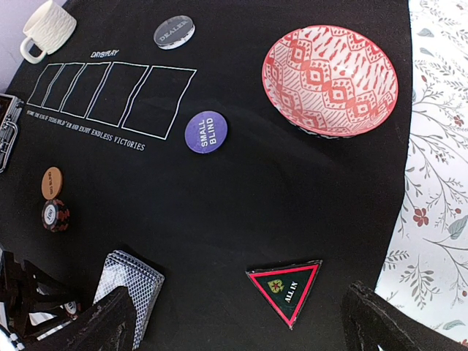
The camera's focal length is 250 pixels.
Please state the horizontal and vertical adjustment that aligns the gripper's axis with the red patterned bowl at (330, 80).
Move the gripper 9.7 centimetres to the right and 7.5 centimetres up.

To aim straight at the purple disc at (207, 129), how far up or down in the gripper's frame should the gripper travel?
Estimate: 2.0 centimetres up.

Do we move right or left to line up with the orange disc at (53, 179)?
It's left for the orange disc at (53, 179).

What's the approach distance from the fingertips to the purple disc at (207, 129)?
It's 18.8 centimetres.

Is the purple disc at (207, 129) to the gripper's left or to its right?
Left!

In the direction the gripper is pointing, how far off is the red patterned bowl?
18.6 centimetres ahead.

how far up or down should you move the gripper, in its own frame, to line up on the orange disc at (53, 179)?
The TCP, moving up or down in the gripper's frame to center on the orange disc at (53, 179), needs to go 4.4 centimetres down.

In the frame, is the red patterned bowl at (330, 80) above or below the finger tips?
The red patterned bowl at (330, 80) appears above the finger tips in the frame.

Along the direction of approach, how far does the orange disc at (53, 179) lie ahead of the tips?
20.0 centimetres.

